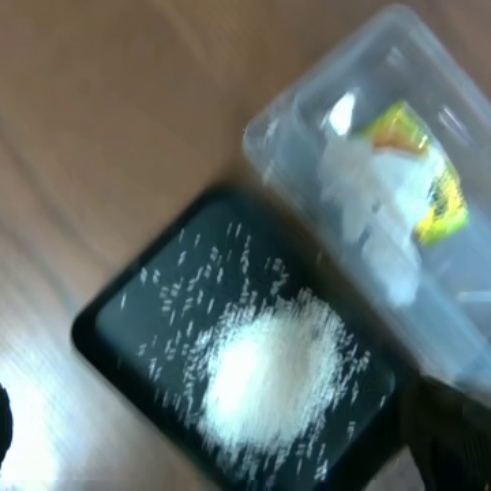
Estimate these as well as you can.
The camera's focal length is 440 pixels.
Camera view: the black tray at x=132, y=307 left or right of the gripper?
[A] left [B] right
[A] left
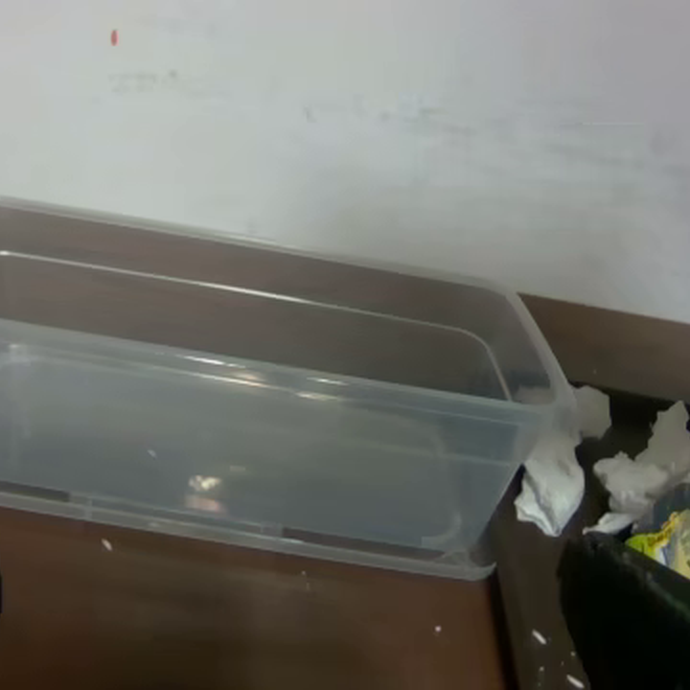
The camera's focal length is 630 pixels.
Camera view: the green-and-yellow wrapper at x=689, y=528 left or right of the gripper?
[A] left [B] right
[B] right
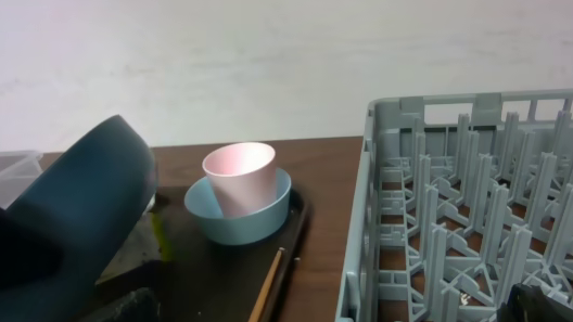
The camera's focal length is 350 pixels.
Camera view: the thin yellow stick at x=257, y=314 left or right of the gripper?
[A] left [B] right
[A] left
